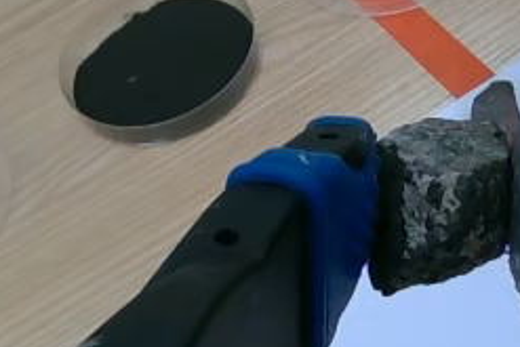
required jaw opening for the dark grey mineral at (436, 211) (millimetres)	24
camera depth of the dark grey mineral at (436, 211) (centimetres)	14
